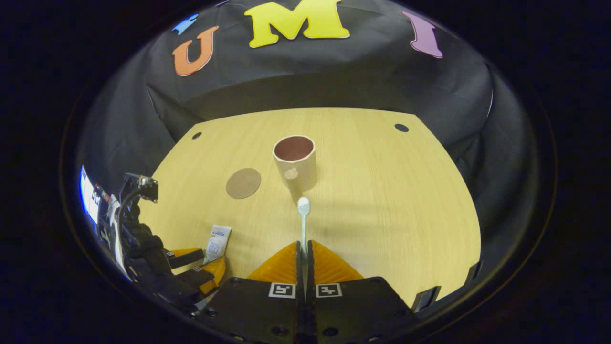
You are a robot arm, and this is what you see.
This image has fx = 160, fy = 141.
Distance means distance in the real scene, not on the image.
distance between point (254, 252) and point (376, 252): 215 mm
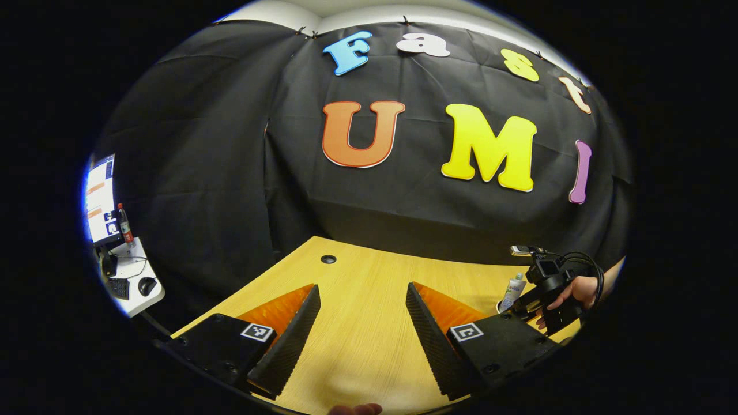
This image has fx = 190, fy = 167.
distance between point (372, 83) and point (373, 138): 266 mm
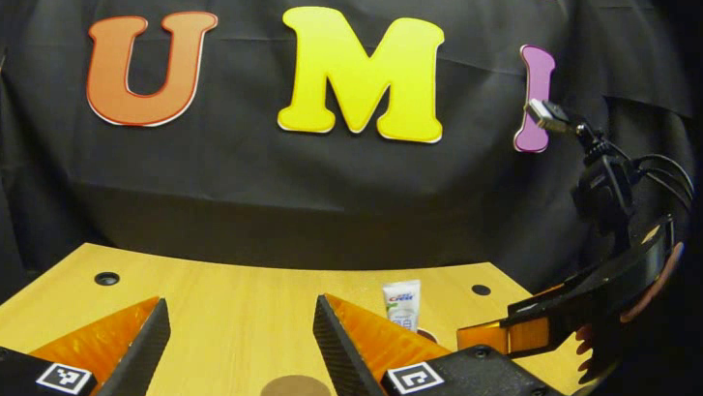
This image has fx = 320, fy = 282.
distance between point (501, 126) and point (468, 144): 100 mm
